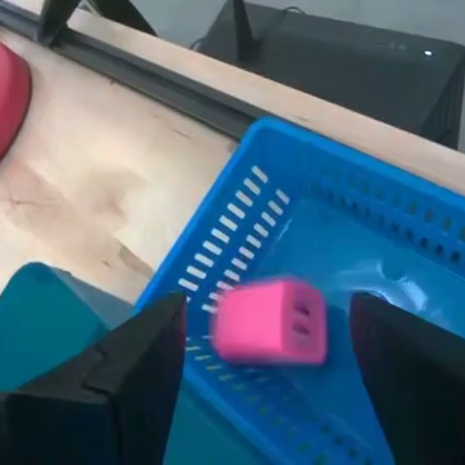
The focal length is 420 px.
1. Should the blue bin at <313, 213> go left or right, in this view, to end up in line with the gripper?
left
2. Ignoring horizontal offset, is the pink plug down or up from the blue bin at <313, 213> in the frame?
down
